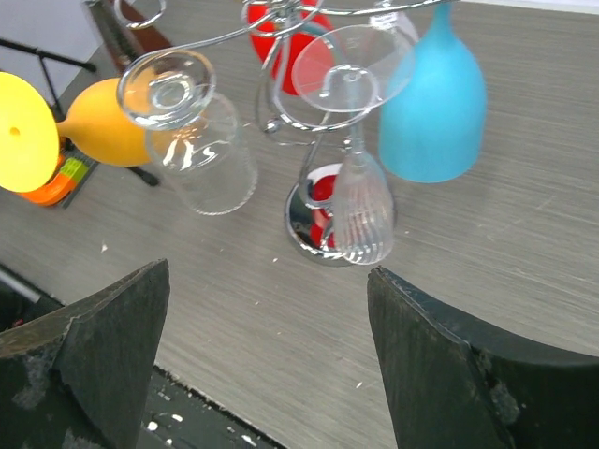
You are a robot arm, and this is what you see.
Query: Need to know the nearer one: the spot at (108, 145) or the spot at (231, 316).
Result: The spot at (108, 145)
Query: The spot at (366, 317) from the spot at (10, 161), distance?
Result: 15.4 in
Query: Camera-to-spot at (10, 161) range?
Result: 9.8 in
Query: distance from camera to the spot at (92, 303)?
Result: 3.8 in
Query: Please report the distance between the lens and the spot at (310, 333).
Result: 19.5 in
